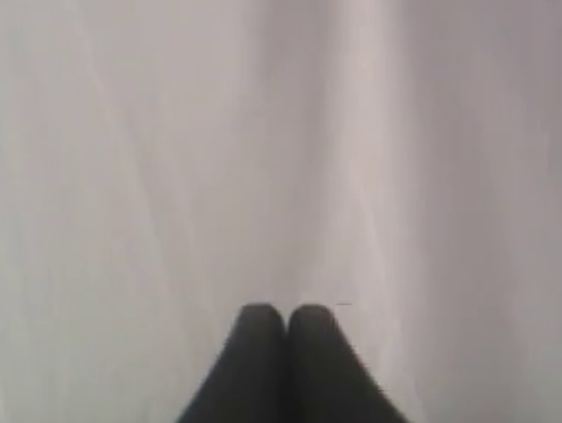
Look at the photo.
### ok so the spot at pixel (45, 349) and the spot at pixel (264, 60), which one is further away from the camera in this shot
The spot at pixel (45, 349) is the farther one.

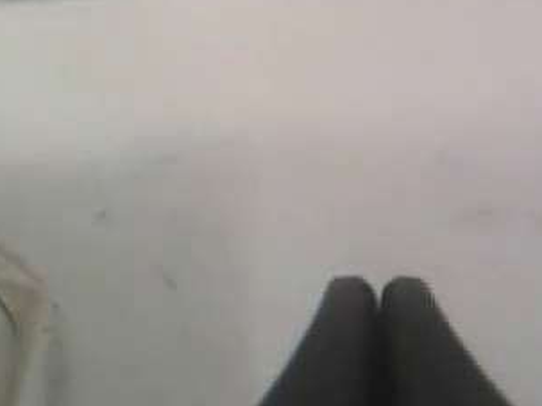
### ok so the spot at pixel (215, 109) and the spot at pixel (167, 262), which one is further away from the camera in this shot
The spot at pixel (215, 109) is the farther one.

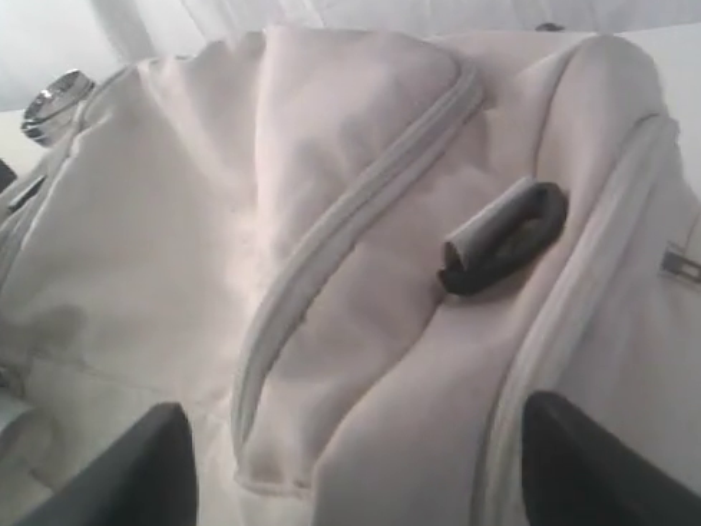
### ok so the spot at pixel (480, 36) and the spot at pixel (13, 7), which one is further away from the camera in this shot
The spot at pixel (13, 7) is the farther one.

